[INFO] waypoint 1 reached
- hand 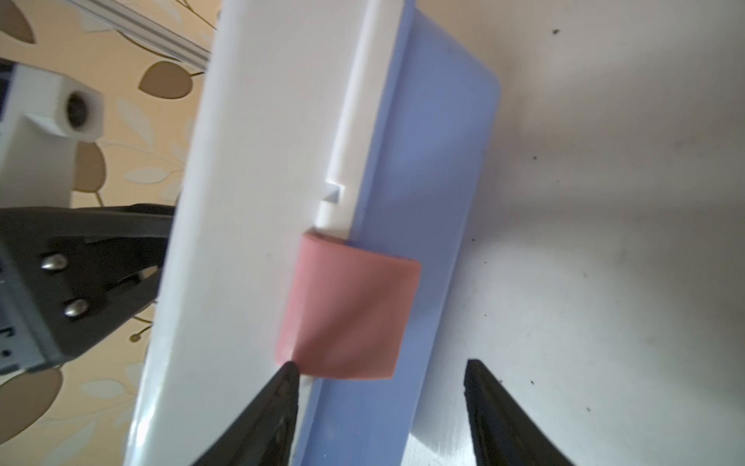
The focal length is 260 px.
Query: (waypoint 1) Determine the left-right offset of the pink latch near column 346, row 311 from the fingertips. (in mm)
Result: 12 millimeters left to line up with the pink latch near column 346, row 311.
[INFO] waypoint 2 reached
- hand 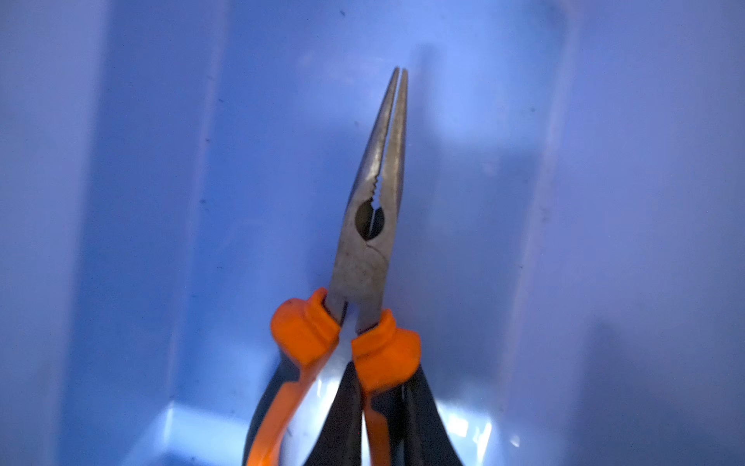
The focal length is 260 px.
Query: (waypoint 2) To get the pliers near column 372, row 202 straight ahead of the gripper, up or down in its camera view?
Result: Camera frame says up.
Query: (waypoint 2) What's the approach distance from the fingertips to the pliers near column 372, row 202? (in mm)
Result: That'd be 15 millimeters.
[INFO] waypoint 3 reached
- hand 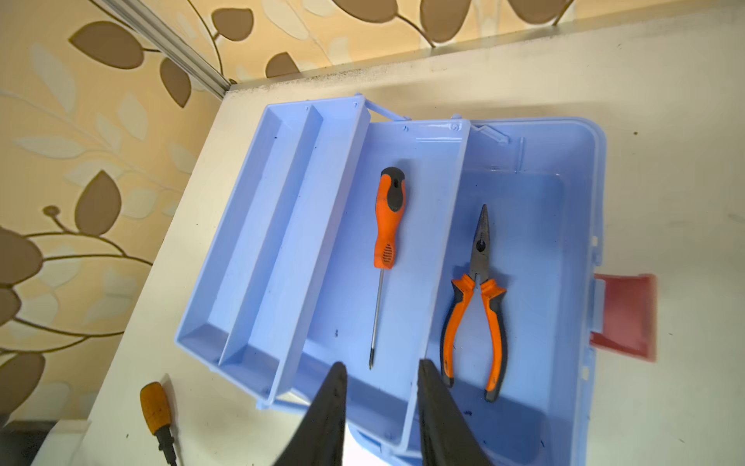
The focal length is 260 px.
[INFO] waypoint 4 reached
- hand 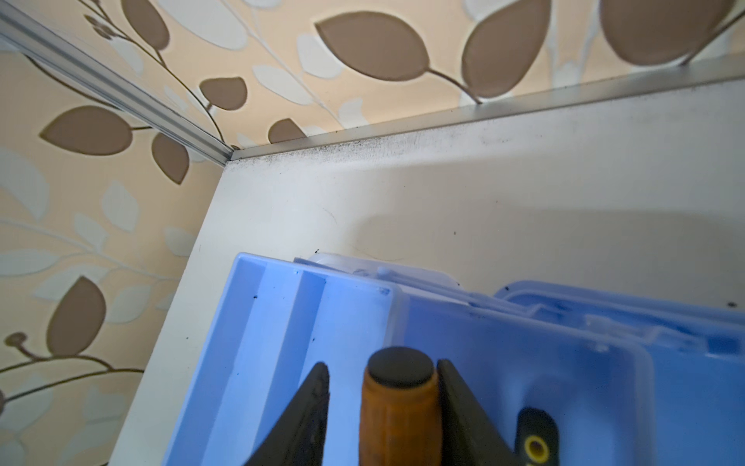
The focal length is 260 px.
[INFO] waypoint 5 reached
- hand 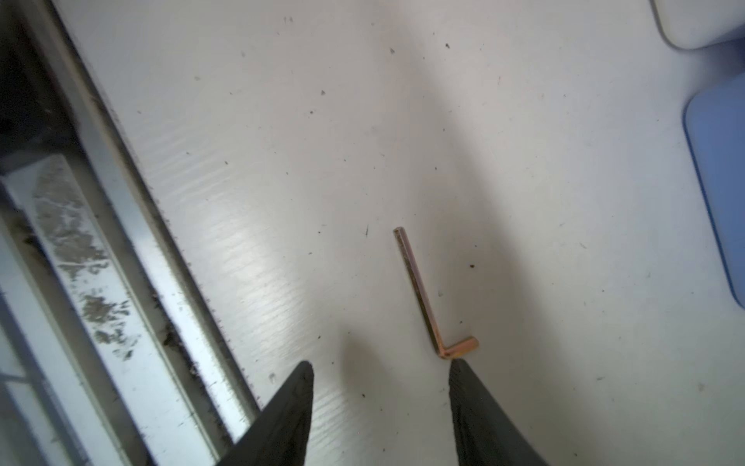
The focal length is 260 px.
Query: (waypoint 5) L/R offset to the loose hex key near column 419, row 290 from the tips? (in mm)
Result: About 21 millimeters right.
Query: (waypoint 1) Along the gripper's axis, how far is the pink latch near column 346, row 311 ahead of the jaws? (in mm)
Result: 12 millimeters.
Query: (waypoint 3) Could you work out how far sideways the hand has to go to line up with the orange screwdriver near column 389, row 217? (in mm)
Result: Just about 9 millimeters right.
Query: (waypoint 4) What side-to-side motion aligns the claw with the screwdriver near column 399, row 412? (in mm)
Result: 6 millimeters right, roughly.
